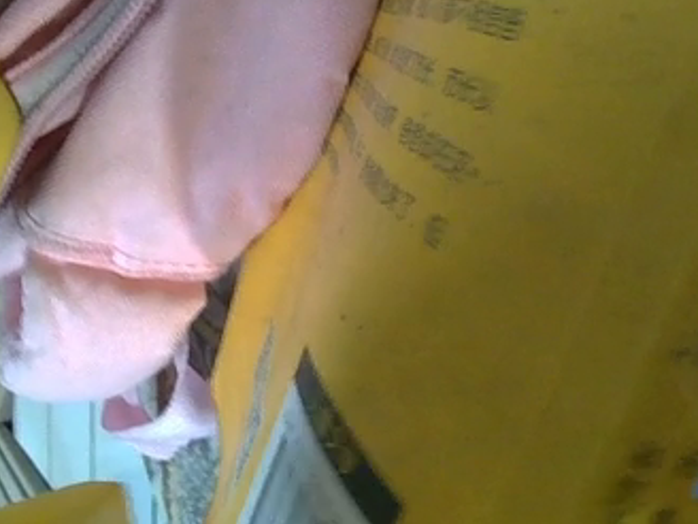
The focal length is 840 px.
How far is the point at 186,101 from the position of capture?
0.498 ft

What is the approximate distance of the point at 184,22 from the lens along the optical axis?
14.5 centimetres

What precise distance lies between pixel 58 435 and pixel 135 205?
0.436 meters

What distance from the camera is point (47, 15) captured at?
148 mm

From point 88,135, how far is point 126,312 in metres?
0.040

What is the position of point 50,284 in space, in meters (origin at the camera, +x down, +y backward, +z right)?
(0.005, -0.173, -0.062)

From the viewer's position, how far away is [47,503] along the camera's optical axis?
0.279 ft

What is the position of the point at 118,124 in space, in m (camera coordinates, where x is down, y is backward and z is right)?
(-0.026, -0.154, -0.043)

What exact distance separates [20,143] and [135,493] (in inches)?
12.13

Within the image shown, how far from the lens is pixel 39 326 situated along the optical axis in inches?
6.99

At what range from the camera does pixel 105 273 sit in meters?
0.173

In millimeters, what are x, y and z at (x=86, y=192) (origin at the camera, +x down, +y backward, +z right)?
(-13, -161, -51)

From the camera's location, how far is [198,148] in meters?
0.156

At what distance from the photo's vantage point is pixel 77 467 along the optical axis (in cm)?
51.9

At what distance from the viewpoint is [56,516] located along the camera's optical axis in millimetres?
81
